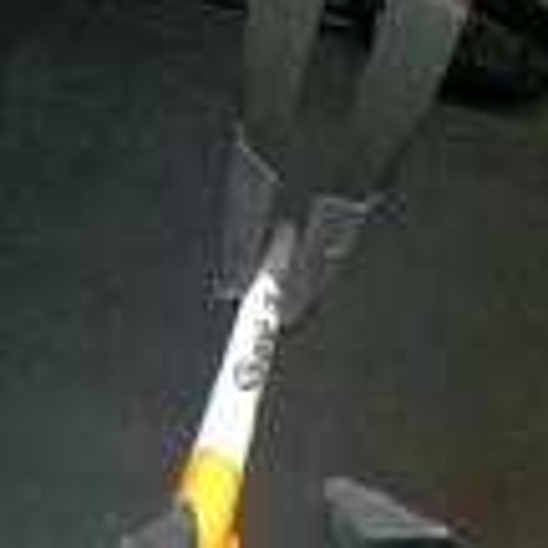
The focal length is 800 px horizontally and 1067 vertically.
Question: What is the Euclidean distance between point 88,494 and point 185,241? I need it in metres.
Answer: 0.154

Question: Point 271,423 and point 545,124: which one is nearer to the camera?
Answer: point 271,423

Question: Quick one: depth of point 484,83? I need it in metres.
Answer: 0.616

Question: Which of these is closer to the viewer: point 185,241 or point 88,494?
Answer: point 88,494

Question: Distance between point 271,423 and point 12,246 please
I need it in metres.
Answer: 0.181

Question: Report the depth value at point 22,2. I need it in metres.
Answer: 0.641

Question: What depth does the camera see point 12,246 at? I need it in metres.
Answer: 0.474

